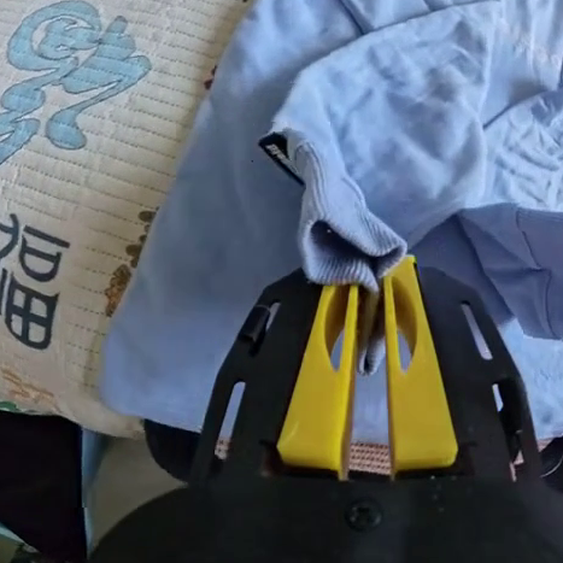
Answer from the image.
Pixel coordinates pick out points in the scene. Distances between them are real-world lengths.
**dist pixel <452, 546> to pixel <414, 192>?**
27.0 centimeters.

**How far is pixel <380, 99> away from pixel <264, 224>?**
15.4 centimeters.

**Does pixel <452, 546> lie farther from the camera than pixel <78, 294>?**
No.

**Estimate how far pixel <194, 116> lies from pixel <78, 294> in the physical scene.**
16.7 centimeters.

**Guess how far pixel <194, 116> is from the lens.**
26.2 centimeters.

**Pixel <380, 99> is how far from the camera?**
26.4 centimeters.

